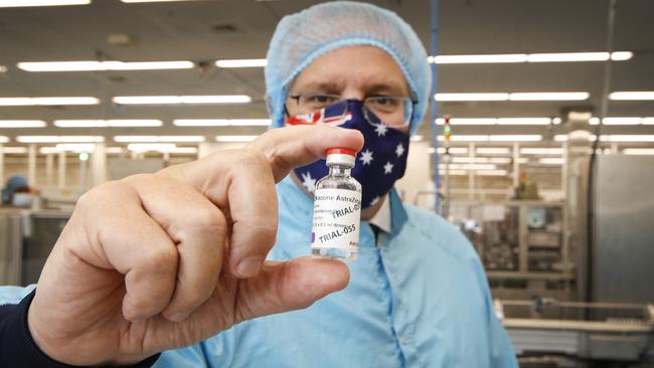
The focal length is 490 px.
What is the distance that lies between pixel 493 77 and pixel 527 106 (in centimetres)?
173

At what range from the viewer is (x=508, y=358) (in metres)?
1.37

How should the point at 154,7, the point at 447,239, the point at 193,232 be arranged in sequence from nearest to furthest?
1. the point at 193,232
2. the point at 447,239
3. the point at 154,7

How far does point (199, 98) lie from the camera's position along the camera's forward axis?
8.88m

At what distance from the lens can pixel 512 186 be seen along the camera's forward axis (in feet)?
23.7

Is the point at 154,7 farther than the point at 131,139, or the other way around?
the point at 131,139

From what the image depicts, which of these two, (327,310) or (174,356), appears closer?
(174,356)

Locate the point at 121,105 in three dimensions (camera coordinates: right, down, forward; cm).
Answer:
(-401, -154, 958)

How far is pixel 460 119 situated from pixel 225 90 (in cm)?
451

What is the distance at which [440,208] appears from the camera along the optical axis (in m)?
3.33

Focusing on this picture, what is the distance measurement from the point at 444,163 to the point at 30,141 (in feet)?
44.6

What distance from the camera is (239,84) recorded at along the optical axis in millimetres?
8031

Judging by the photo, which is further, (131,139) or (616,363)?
(131,139)

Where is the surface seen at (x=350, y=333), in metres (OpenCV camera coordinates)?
(0.05, 0.33, 1.09)

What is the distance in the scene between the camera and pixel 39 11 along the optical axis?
213 inches

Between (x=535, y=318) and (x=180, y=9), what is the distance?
460cm

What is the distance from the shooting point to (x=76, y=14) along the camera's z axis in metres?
5.54

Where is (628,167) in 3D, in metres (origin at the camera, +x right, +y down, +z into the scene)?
(1.88, -0.10, 3.07)

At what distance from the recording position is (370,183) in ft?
3.68

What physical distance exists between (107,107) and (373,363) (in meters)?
9.82

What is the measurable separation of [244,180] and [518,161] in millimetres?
8062

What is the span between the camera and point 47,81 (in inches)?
321

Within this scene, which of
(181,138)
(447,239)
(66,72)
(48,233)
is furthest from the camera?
(181,138)
